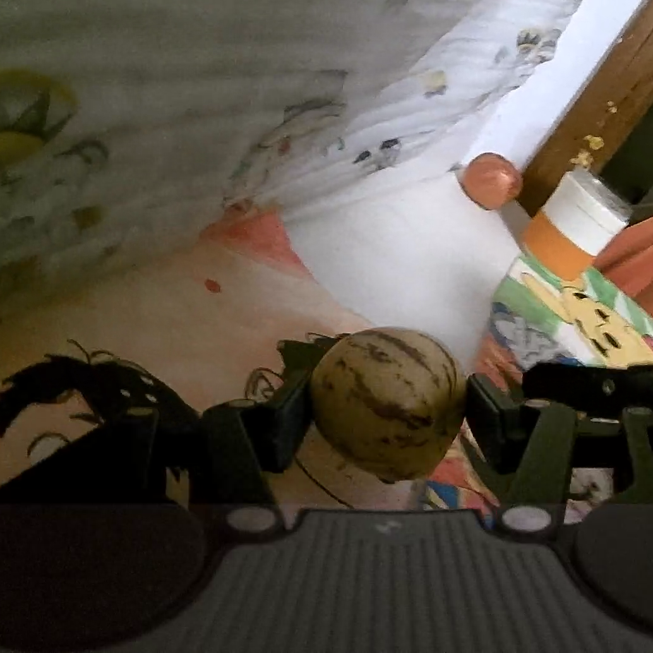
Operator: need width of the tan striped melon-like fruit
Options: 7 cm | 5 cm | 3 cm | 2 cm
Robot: 5 cm
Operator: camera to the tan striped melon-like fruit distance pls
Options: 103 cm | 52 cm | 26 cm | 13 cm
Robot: 13 cm
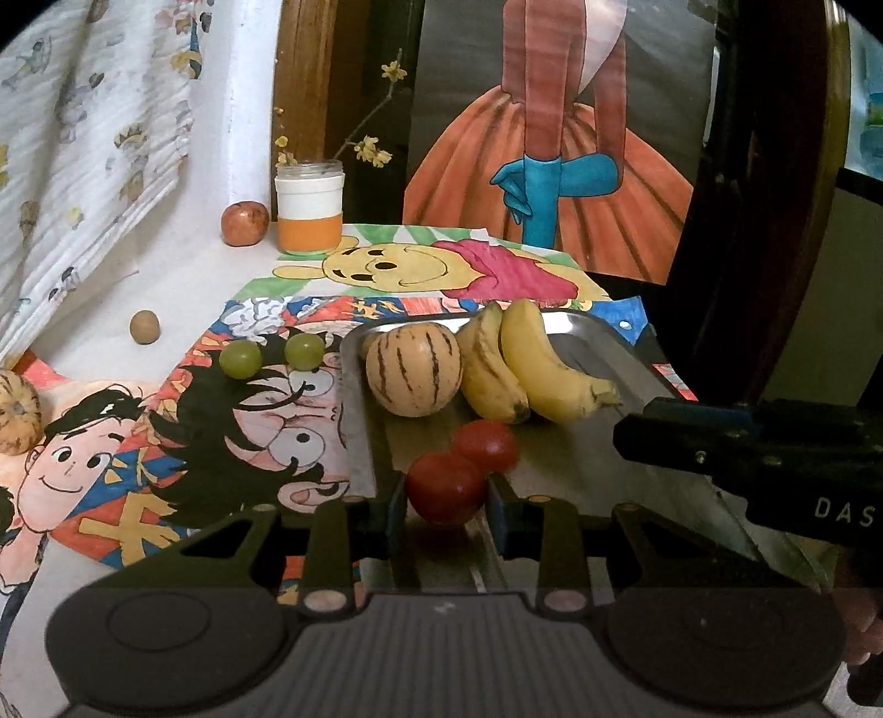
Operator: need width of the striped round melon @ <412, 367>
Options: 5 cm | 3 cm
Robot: 5 cm
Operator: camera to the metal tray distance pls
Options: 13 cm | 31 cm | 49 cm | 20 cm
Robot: 20 cm
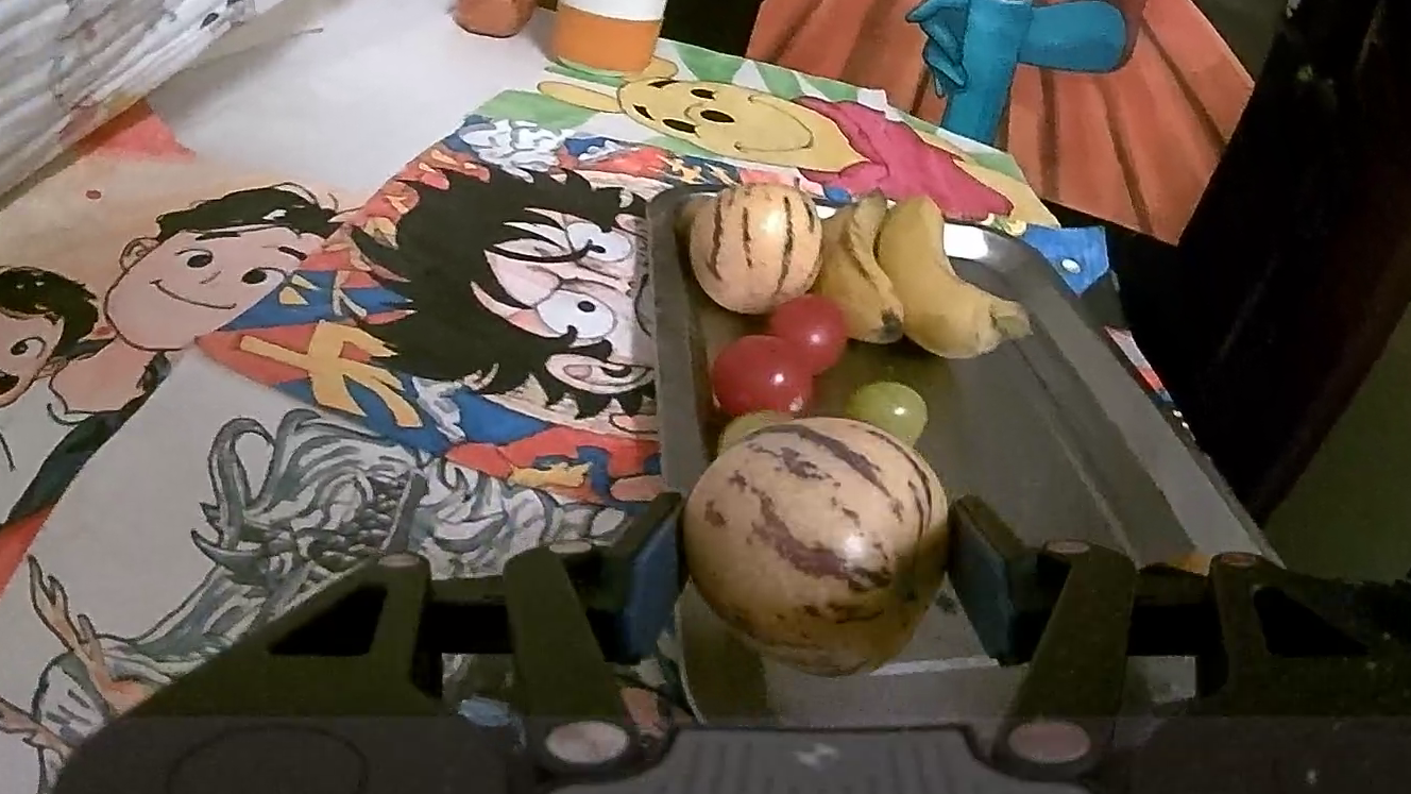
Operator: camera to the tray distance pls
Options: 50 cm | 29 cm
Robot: 29 cm
